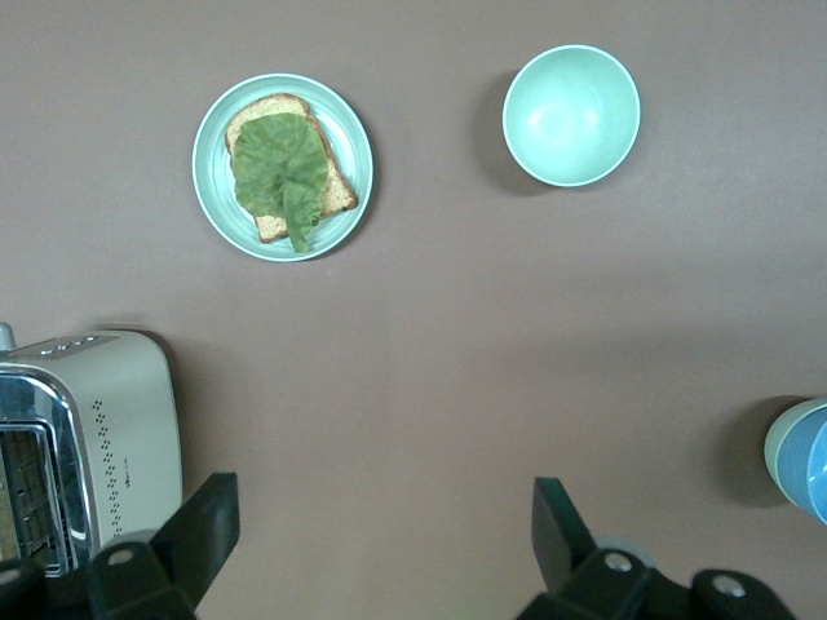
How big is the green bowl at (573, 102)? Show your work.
Actual size ≈ 13.5 cm
Edge pixels: (521, 165), (622, 64)
Apparent size = sqrt((622 - 521)^2 + (165 - 64)^2) = 143 px
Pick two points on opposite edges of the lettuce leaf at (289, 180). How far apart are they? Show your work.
Actual size ≈ 10.0 cm
Edge pixels: (233, 170), (322, 187)
Apparent size = sqrt((322 - 233)^2 + (187 - 170)^2) = 91 px
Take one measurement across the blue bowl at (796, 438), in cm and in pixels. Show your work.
Actual size ≈ 10.4 cm
Edge pixels: (795, 406), (795, 504)
Apparent size = 504 - 406 = 98 px
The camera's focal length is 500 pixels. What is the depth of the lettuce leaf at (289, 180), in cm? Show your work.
Distance = focal length * actual size / apparent size = 500 * 10.0 / 91 = 54.9 cm
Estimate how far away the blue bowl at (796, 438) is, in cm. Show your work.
Distance = focal length * actual size / apparent size = 500 * 10.4 / 98 = 53.1 cm
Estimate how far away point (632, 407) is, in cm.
59.4
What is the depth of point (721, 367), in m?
0.581
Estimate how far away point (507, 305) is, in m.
0.579
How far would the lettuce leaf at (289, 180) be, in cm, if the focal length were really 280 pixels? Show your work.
Distance = focal length * actual size / apparent size = 280 * 10.0 / 91 = 30.8 cm
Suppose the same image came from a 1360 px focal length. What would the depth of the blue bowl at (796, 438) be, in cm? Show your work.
Distance = focal length * actual size / apparent size = 1360 * 10.4 / 98 = 144.3 cm
